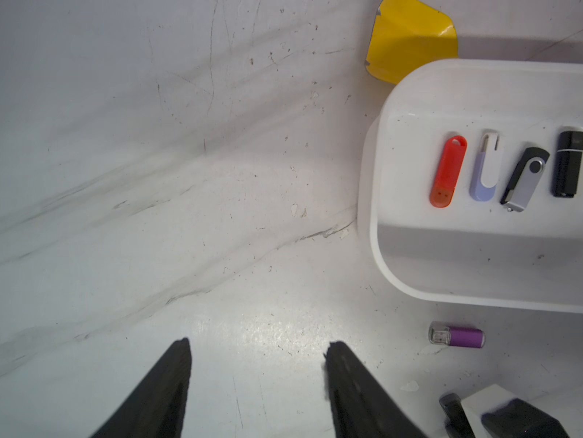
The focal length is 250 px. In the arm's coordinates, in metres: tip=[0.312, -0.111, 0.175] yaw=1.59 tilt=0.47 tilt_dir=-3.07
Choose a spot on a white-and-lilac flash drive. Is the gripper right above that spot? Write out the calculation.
White-and-lilac flash drive: at (487, 170)
Going straight down, the gripper lands at: (267, 267)
Gap right in the image ≈ 0.208 m
Gap up in the image ≈ 0.088 m
Image right, in the arm's axes = (cos(yaw), sin(yaw)) = (cos(1.59), sin(1.59)) = (-0.019, 1.000)
Image up, in the arm's axes = (-sin(yaw), cos(yaw)) = (-1.000, -0.019)
Move = gap right * image right + gap up * image up = 0.208 * (-0.019, 1.000) + 0.088 * (-1.000, -0.019) = (-0.092, 0.206) m
Goal = tip + move = (0.312, -0.111) + (-0.092, 0.206) = (0.220, 0.095) m
Length of the move = sqrt((-0.092)^2 + 0.206^2) = 0.226 m
Lined up (within 0.02 m)? 0.226 >= 0.02, so no
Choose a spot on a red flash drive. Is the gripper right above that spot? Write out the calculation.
Red flash drive: at (447, 170)
Going straight down, the gripper lands at: (267, 267)
Gap right in the image ≈ 0.174 m
Gap up in the image ≈ 0.089 m
Image right, in the arm's axes = (cos(yaw), sin(yaw)) = (cos(1.59), sin(1.59)) = (-0.019, 1.000)
Image up, in the arm's axes = (-sin(yaw), cos(yaw)) = (-1.000, -0.019)
Move = gap right * image right + gap up * image up = 0.174 * (-0.019, 1.000) + 0.089 * (-1.000, -0.019) = (-0.092, 0.172) m
Goal = tip + move = (0.312, -0.111) + (-0.092, 0.172) = (0.220, 0.061) m
Length of the move = sqrt((-0.092)^2 + 0.172^2) = 0.195 m
Lined up (within 0.02 m)? 0.195 >= 0.02, so no
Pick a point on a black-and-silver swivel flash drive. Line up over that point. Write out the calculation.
Black-and-silver swivel flash drive: at (524, 178)
Going straight down, the gripper lands at: (267, 267)
Gap right in the image ≈ 0.242 m
Gap up in the image ≈ 0.081 m
Image right, in the arm's axes = (cos(yaw), sin(yaw)) = (cos(1.59), sin(1.59)) = (-0.019, 1.000)
Image up, in the arm's axes = (-sin(yaw), cos(yaw)) = (-1.000, -0.019)
Move = gap right * image right + gap up * image up = 0.242 * (-0.019, 1.000) + 0.081 * (-1.000, -0.019) = (-0.086, 0.240) m
Goal = tip + move = (0.312, -0.111) + (-0.086, 0.240) = (0.226, 0.129) m
Length of the move = sqrt((-0.086)^2 + 0.240^2) = 0.255 m
Lined up before moving (within 0.02 m)? 0.255 >= 0.02, so no
